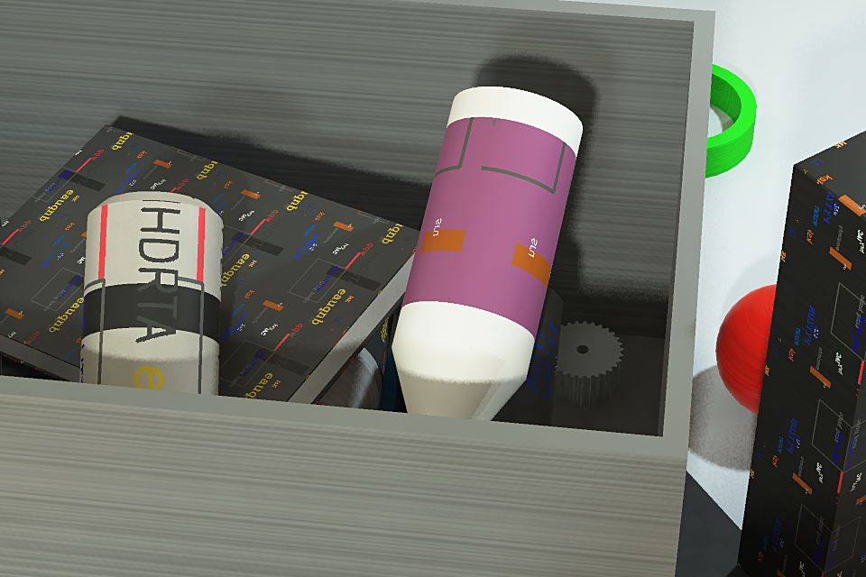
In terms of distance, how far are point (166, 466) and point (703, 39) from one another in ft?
1.129

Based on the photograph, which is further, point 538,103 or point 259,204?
point 259,204

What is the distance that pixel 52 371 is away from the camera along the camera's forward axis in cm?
93.2

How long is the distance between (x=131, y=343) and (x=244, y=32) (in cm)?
23.2

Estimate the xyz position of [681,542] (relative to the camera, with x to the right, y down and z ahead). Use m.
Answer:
(0.127, 0.130, 1.018)

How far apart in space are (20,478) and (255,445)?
108 mm

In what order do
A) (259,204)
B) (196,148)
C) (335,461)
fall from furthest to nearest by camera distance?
(196,148)
(259,204)
(335,461)

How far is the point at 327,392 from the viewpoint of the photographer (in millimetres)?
922

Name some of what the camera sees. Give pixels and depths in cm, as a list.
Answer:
- gear (587, 364): 107.7 cm

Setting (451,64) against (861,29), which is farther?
(861,29)

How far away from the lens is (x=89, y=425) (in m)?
0.800

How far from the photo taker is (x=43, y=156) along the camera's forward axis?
1095mm

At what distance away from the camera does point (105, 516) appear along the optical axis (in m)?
0.838

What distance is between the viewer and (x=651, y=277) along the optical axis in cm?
109.3

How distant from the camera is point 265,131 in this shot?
3.481 ft

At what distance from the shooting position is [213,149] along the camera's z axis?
1075 millimetres

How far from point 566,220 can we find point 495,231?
0.722 feet

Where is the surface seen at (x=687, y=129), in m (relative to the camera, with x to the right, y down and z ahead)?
(0.117, -0.073, 0.913)
